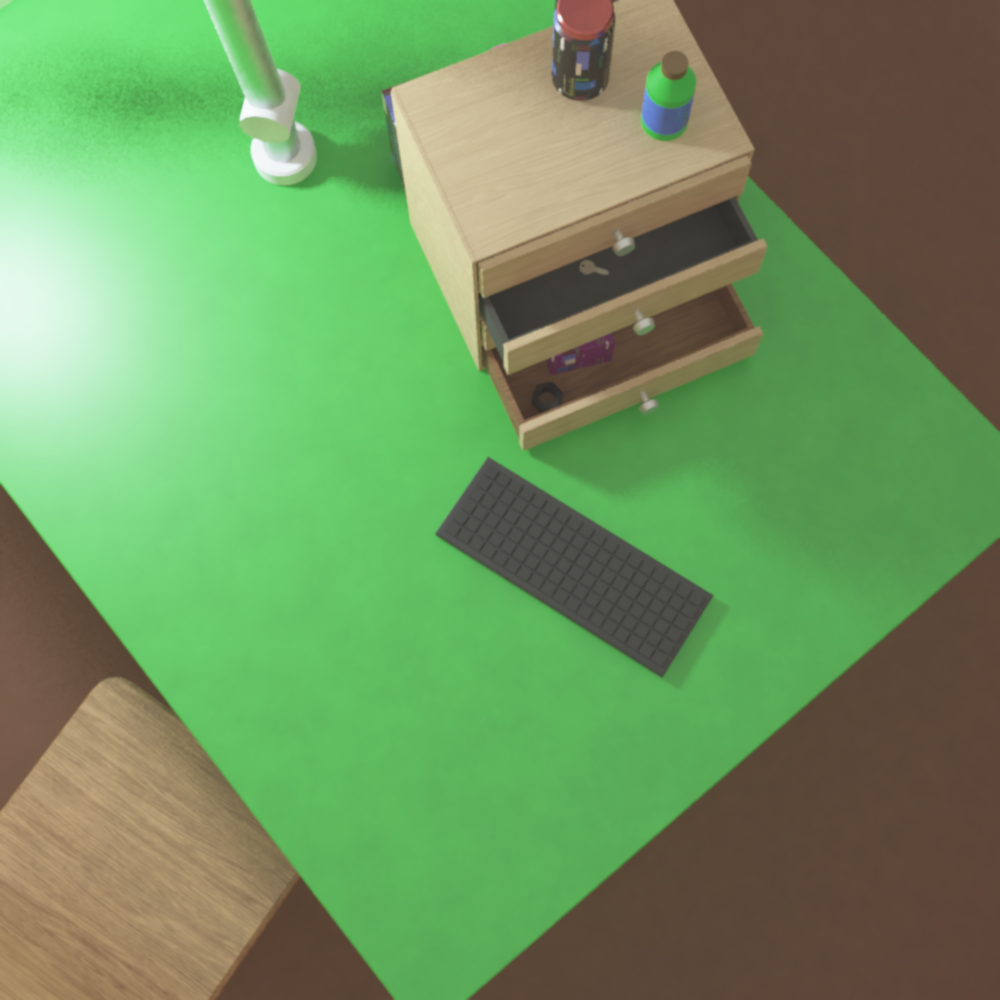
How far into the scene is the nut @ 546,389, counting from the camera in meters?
2.01 metres
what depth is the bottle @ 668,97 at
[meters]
1.67 metres
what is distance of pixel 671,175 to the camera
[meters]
1.74 metres
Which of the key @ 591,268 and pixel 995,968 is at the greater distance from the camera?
Pixel 995,968
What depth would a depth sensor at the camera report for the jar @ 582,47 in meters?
1.66 metres
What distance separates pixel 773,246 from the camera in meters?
2.09 metres
